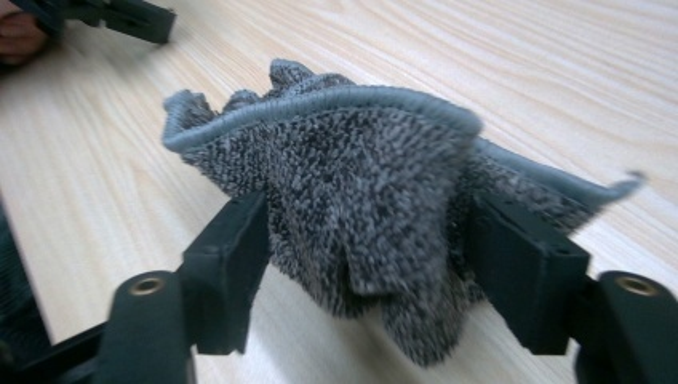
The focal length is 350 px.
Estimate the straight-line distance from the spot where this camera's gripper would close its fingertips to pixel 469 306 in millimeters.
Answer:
58

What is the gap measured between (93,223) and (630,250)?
25.0 centimetres

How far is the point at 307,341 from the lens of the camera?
138 millimetres

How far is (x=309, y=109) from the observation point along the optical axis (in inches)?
3.11

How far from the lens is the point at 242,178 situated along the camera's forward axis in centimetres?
9.7

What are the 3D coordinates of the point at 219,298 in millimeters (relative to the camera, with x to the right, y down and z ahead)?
(-23, 20, 67)

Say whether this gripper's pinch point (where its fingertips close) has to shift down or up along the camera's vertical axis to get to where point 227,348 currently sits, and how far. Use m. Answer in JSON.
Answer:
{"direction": "down", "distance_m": 0.025}

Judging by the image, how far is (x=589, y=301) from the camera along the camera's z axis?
0.07 metres

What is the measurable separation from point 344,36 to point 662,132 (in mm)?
179

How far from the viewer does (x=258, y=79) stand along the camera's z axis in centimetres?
21.8

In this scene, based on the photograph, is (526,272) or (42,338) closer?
(526,272)

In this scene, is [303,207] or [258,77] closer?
[303,207]

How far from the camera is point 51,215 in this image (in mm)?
187

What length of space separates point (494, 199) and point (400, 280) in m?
0.03

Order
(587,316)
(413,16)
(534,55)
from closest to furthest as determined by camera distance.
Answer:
(587,316) → (534,55) → (413,16)

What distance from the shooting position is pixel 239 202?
0.294 feet

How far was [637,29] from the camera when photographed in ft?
0.65

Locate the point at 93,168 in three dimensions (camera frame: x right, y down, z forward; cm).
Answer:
(-14.2, -1.3, 20.0)

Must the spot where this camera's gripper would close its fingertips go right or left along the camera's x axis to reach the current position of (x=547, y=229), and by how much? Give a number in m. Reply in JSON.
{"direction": "right", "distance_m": 0.037}

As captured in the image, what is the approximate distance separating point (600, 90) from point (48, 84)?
1.155ft

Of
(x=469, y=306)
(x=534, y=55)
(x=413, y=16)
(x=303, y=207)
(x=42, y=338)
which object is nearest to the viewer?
(x=303, y=207)

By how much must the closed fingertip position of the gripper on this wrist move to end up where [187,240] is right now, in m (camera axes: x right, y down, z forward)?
(-0.081, 0.017, 0.055)

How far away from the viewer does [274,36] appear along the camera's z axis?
0.780ft

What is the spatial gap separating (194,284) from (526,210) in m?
0.08

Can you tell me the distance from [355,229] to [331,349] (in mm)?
78

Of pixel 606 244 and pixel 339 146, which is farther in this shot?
pixel 606 244

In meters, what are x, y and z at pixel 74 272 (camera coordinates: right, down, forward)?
(-0.128, 0.039, 0.167)
